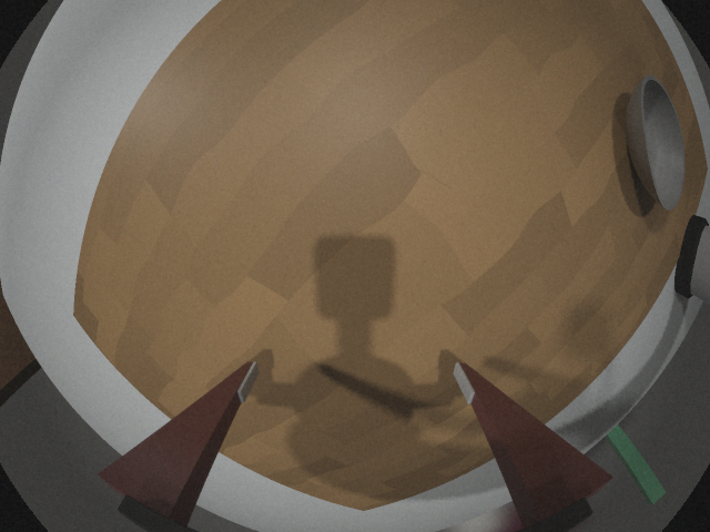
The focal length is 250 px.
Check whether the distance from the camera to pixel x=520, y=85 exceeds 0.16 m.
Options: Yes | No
No
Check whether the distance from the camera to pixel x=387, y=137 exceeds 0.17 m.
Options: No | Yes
No
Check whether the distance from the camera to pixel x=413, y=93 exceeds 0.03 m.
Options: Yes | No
Yes
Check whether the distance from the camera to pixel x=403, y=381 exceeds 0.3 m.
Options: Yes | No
No
